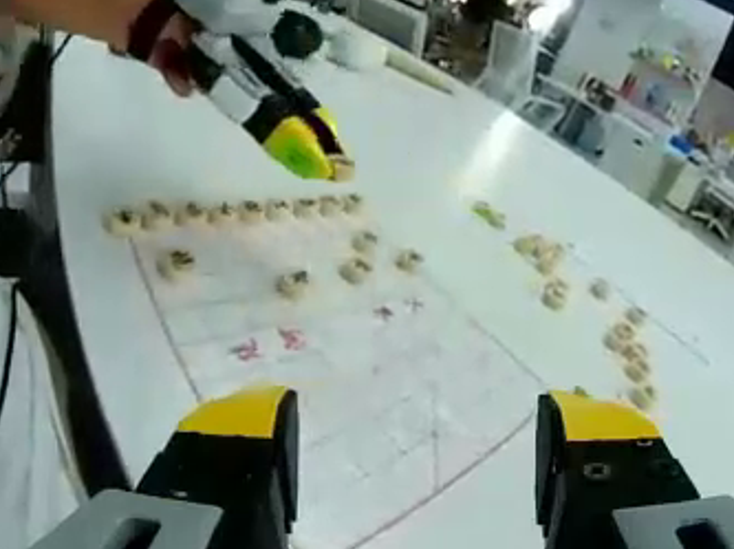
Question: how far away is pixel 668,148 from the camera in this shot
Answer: 280.5 cm.

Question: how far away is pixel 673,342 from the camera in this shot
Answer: 48.8 cm.

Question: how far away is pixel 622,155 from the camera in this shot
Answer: 296.7 cm.

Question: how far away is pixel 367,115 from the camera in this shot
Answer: 76.9 cm.

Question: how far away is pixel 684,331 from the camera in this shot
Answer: 51.8 cm.

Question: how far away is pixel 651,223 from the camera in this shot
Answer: 86.7 cm.

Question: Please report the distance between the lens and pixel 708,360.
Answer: 47.9 cm.

